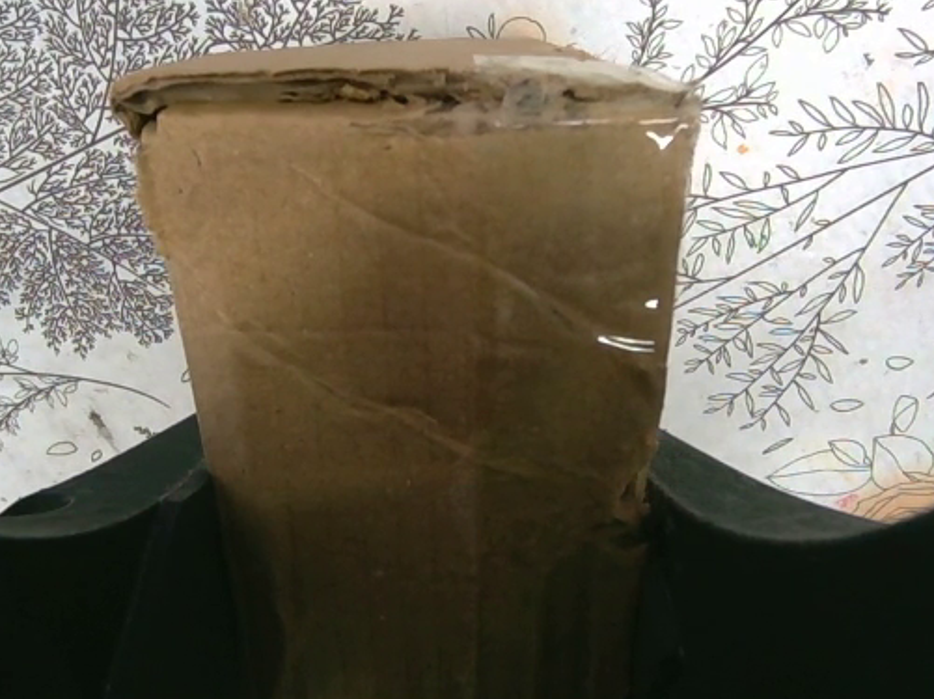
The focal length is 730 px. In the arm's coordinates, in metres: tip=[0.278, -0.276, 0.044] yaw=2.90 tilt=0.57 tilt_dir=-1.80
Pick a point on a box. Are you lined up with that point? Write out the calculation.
Box: pixel (420, 237)
Going straight down, the gripper lands at: (426, 370)
Error right in the picture: about 0.001 m
Error up in the picture: about 0.046 m
Picture right, in the arm's axes = (cos(yaw), sin(yaw)) = (cos(2.90), sin(2.90)) = (-0.971, 0.239)
Picture up, in the arm's axes = (-sin(yaw), cos(yaw)) = (-0.239, -0.971)
Move = error right * picture right + error up * picture up = 0.001 * (-0.971, 0.239) + 0.046 * (-0.239, -0.971) = (-0.012, -0.044) m
Goal = tip + move = (0.278, -0.276) + (-0.012, -0.044) = (0.266, -0.320) m
Length of the move = sqrt((-0.012)^2 + (-0.044)^2) = 0.046 m
Lined up (within 0.02 m)? 0.046 >= 0.02, so no
